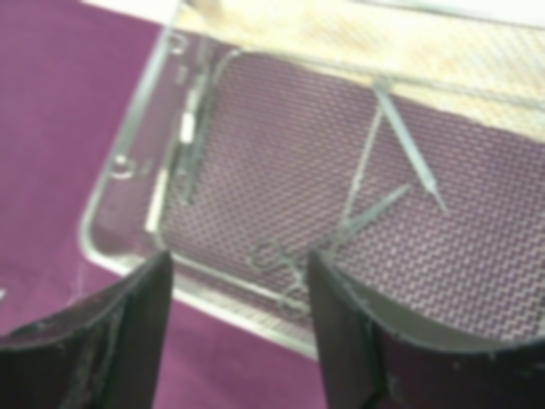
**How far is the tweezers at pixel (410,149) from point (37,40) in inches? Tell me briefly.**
Approximately 16.8 inches.

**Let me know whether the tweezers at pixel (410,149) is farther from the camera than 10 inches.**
yes

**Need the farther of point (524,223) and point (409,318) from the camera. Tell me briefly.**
Point (524,223), I'd say.

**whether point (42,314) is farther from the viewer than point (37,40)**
no

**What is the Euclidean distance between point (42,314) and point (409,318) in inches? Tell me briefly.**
Straight line: 14.1 inches.

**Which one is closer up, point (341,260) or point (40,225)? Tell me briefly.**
Closer: point (341,260)

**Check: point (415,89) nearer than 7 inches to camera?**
no

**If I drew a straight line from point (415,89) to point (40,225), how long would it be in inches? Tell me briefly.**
Roughly 14.7 inches.

